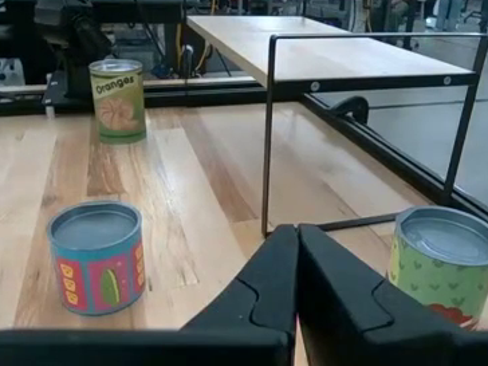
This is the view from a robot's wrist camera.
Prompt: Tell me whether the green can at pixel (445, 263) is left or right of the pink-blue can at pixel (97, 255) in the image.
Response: right

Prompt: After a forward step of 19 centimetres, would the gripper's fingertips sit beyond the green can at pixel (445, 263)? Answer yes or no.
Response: yes

